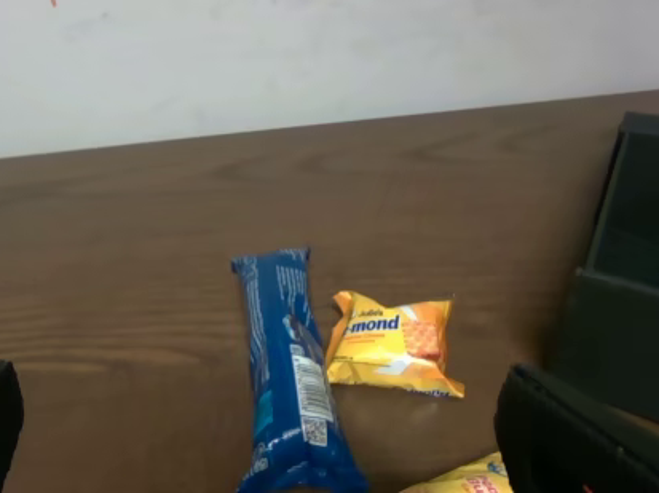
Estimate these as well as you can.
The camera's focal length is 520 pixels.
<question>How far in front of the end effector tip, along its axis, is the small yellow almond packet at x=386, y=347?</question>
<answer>14.6 cm</answer>
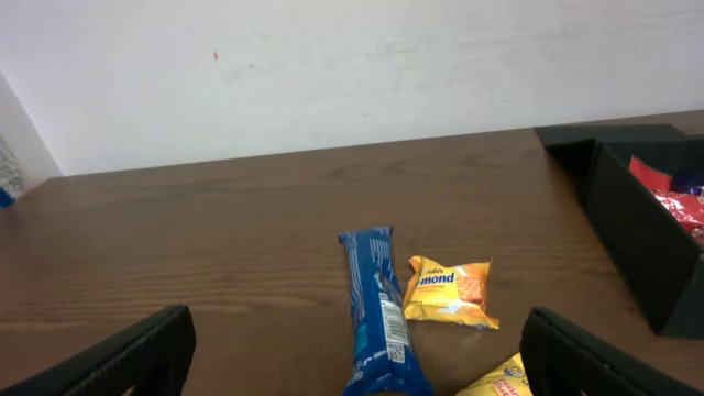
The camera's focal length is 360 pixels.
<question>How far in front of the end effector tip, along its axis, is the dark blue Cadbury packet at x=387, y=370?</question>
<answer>8.2 cm</answer>
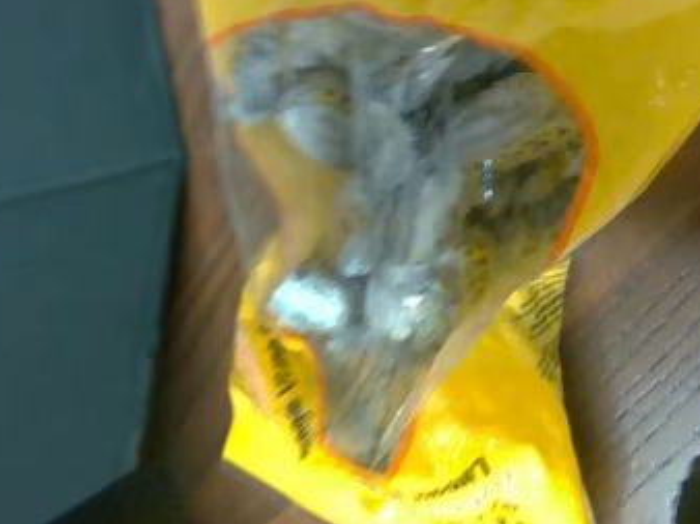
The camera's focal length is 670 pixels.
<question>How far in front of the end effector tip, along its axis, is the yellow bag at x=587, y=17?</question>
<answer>2.3 cm</answer>
